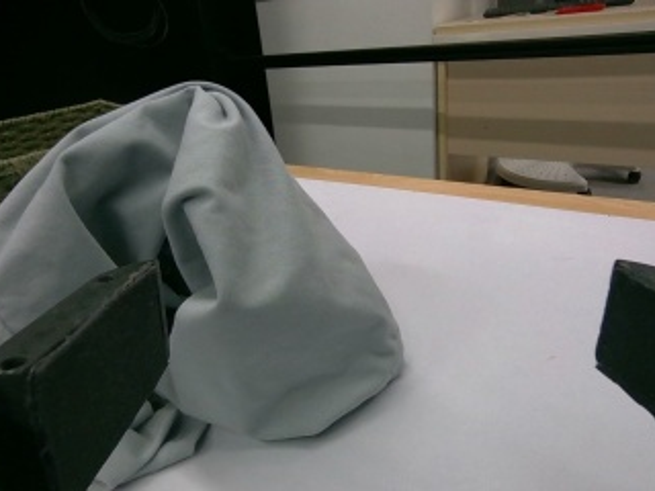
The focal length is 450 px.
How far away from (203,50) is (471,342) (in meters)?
1.542

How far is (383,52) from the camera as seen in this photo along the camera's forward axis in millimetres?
1224

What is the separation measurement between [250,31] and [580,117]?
43.04 inches

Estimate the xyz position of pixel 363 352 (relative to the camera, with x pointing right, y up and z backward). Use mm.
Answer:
(20, -58, -240)

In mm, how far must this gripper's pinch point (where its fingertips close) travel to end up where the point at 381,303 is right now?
145

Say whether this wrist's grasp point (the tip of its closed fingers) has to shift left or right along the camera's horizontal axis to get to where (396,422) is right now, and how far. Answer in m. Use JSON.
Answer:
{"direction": "right", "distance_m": 0.024}

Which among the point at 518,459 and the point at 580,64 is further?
the point at 580,64

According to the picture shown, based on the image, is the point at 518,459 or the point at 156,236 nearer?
the point at 518,459

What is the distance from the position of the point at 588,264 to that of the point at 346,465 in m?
0.252

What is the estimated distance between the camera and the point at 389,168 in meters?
1.728

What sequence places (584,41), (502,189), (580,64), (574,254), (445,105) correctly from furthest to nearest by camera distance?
(445,105)
(580,64)
(584,41)
(502,189)
(574,254)

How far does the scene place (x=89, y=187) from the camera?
217 mm

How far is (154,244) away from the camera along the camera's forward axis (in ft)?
0.767

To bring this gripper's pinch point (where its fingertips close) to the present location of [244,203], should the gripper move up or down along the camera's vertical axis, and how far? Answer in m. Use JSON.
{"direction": "up", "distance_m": 0.026}

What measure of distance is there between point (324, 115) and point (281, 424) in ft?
5.450

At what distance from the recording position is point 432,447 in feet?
0.718

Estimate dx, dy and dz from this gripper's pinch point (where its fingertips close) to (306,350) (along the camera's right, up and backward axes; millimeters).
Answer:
(-23, -46, -109)

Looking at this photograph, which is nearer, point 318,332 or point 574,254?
point 318,332

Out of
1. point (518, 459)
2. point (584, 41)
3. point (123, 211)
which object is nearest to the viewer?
point (518, 459)

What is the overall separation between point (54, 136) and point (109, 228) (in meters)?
0.482

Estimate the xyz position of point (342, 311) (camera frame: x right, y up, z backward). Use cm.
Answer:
(0.8, -3.4, -22.6)

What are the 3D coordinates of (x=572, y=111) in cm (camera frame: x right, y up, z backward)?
(74.4, 40.7, -132.2)

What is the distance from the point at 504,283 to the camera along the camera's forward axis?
33.6 centimetres

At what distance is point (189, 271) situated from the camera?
20.9 cm

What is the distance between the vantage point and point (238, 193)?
0.701 feet

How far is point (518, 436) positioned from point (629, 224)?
275mm

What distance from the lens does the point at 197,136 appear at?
215 millimetres
